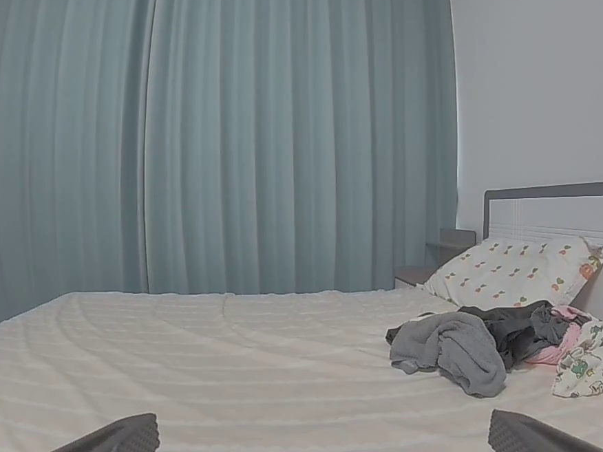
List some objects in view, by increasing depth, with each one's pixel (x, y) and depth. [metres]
gray cloth garment: [460, 345]; 0.699 m
black cloth garment: [519, 334]; 0.710 m
gray nightstand: [408, 277]; 1.859 m

